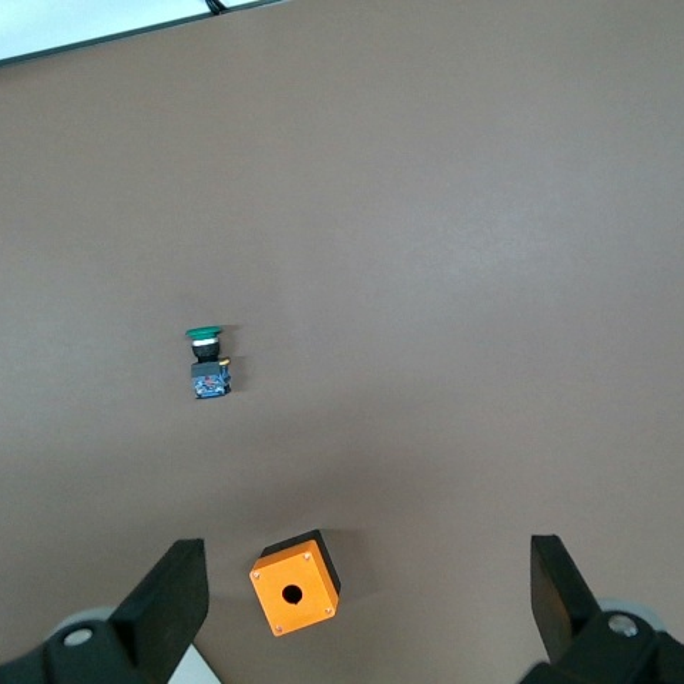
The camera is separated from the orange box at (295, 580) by 59.0 centimeters.
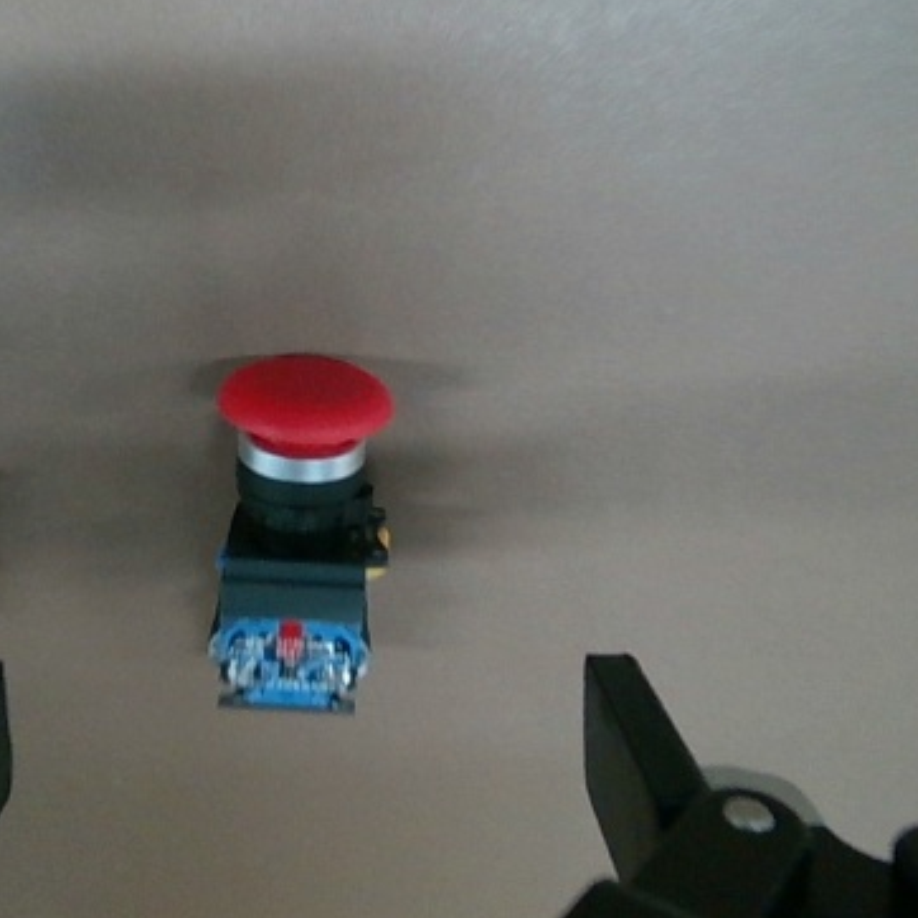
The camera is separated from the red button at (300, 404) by 21.2 centimeters.
